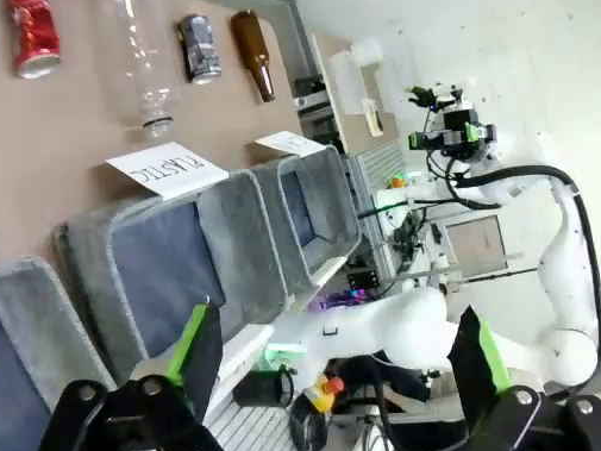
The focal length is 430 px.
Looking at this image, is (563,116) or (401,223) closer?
(401,223)

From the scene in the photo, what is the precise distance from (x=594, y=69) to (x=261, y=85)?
3.075m

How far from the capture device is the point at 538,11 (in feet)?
8.696

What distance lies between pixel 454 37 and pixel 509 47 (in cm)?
44.5

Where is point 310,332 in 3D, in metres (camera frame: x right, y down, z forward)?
(0.020, 0.233, 0.920)

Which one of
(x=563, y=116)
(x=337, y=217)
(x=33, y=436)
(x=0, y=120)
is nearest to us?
(x=33, y=436)

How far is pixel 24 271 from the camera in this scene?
0.314m

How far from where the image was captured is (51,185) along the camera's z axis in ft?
1.382

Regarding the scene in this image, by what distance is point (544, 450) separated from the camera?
0.321 feet

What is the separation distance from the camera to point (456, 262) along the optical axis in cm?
276.4

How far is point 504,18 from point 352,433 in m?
3.041

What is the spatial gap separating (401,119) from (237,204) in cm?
296.0

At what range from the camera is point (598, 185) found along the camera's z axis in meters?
2.874

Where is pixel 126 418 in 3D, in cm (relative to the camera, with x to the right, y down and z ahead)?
(-4.7, 5.2, 10.2)

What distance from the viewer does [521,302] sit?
3178mm

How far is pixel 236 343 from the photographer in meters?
0.552

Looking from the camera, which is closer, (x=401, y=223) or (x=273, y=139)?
(x=273, y=139)

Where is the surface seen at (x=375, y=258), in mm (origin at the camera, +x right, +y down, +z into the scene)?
(355, 159, 2024)

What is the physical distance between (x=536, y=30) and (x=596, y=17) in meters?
0.545

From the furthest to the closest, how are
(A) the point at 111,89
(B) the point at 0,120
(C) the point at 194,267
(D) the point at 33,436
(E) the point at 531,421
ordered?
(C) the point at 194,267 → (A) the point at 111,89 → (B) the point at 0,120 → (D) the point at 33,436 → (E) the point at 531,421

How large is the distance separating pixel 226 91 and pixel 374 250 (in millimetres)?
1389

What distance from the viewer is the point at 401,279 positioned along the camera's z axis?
2.055 metres

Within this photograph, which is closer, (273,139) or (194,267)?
(194,267)
